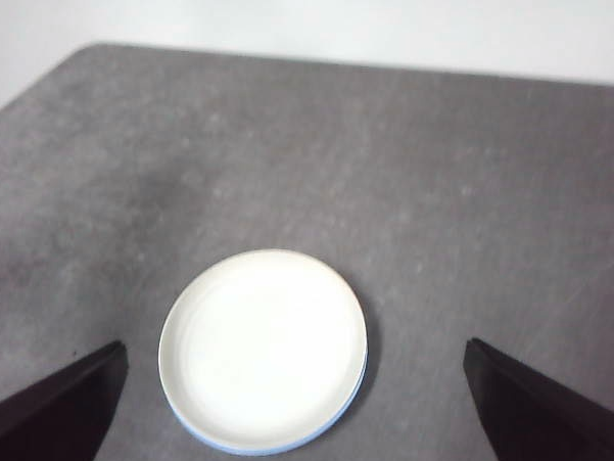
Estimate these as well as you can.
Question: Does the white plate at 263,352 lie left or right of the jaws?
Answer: left

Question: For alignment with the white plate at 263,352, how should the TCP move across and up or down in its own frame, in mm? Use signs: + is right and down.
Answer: [-33, 198]

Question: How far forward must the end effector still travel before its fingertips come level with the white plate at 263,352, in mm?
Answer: 289

